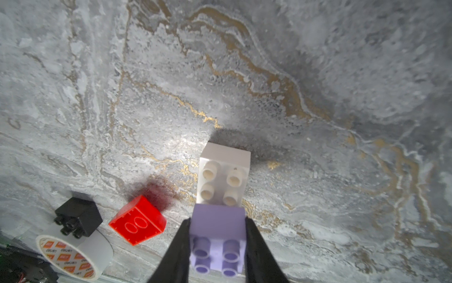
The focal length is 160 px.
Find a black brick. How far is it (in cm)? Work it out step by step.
Position in the image: (78, 217)
Edges: (65, 202), (91, 234)
Apparent size = √((91 − 65)² + (234 − 202)²) = 41 px
Actual size ≈ 4.4 cm
Depth = focal length × actual size ÷ apparent size = 160 × 4.4 ÷ 41 = 17.2 cm
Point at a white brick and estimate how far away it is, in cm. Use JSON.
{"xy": [223, 176], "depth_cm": 10.0}
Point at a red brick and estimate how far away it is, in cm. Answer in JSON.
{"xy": [138, 222], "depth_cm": 13.9}
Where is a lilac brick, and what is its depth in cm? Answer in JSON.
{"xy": [218, 227], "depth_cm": 8.5}
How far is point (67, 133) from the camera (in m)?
0.141
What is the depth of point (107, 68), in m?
0.107
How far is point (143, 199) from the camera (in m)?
0.137
